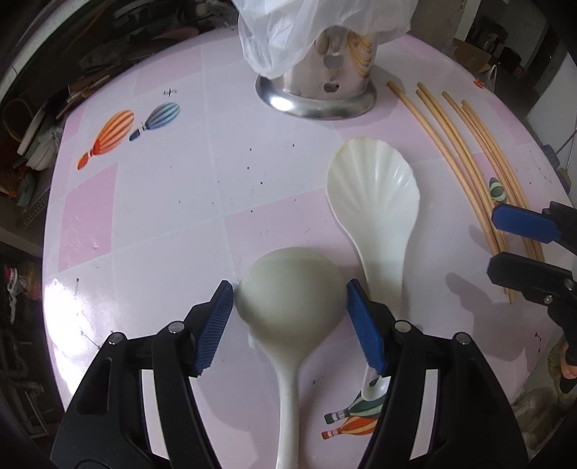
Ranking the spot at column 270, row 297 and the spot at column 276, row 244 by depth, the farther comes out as the spot at column 276, row 244.
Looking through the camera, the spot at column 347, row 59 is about 0.122 metres away.
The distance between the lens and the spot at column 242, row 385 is 0.104 metres.
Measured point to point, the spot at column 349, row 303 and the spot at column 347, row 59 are 0.163 metres apart.
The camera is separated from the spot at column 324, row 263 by 0.112 metres.
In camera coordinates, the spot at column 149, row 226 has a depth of 0.139 metres.
